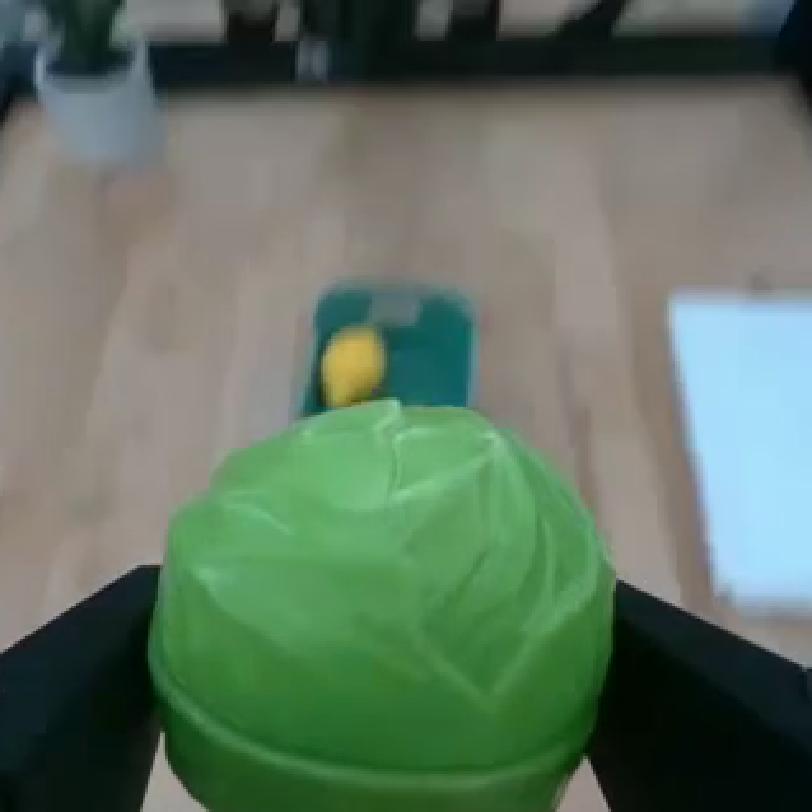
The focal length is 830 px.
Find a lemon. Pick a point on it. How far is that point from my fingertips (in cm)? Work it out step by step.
Where the fingertips would meet: pixel (373, 609), depth: about 11.0 cm
Lemon: pixel (355, 362), depth: about 53.0 cm
Ahead = object depth - fingertip depth = 53.0 - 11.0 = 42.0 cm
Right of the fingertips: about 2.7 cm
Down from the fingertips: about -8.5 cm
Distance = sqrt(ahead^2 + right^2 + down^2) = sqrt(42.0^2 + 2.7^2 + (-8.5)^2) = 42.9 cm
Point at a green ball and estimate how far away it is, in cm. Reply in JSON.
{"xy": [385, 640], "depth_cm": 7.0}
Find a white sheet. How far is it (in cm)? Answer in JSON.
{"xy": [798, 454], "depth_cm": 49.9}
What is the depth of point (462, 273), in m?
0.622
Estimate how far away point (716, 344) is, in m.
0.559
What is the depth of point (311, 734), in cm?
7.1
